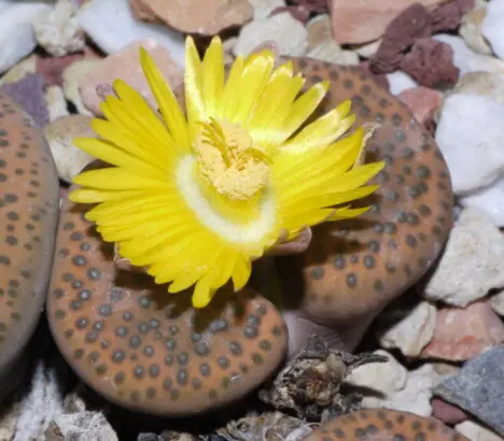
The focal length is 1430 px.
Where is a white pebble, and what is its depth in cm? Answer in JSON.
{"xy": [396, 385], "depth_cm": 13.7}
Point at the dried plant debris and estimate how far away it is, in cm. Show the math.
Pixel: (317, 381)
Endpoints: (265, 402), (381, 355)
Size in the image = √((381 - 265)² + (402 - 355)²) = 125 px
Physical size ≈ 1.1 cm
Distance from the camera = focal length × physical size / size in the image = 1430 × 1.1 / 125 = 12.6 cm
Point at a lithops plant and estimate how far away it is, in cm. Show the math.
Pixel: (245, 324)
Endpoints: (77, 369), (448, 179)
Size in the image = √((448 - 77)² + (369 - 179)²) = 417 px
Physical size ≈ 3.5 cm
Distance from the camera = focal length × physical size / size in the image = 1430 × 3.5 / 417 = 12.0 cm
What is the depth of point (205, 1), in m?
0.14
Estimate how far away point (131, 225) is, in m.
0.12
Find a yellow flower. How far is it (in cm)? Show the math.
Pixel: (219, 169)
Endpoints: (74, 201), (363, 132)
Size in the image = √((363 - 74)² + (201 - 132)²) = 297 px
Physical size ≈ 2.5 cm
Distance from the camera = focal length × physical size / size in the image = 1430 × 2.5 / 297 = 12.0 cm
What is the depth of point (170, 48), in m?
0.15
